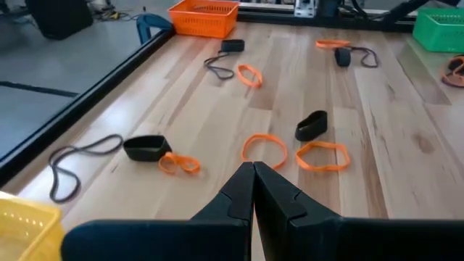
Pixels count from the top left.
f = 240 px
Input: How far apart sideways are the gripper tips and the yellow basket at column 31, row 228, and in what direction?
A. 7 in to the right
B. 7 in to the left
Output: B
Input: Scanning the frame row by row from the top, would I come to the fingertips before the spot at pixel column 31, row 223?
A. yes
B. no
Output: A
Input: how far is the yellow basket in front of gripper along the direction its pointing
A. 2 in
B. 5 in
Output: A
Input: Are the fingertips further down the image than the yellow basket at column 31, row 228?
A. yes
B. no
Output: B
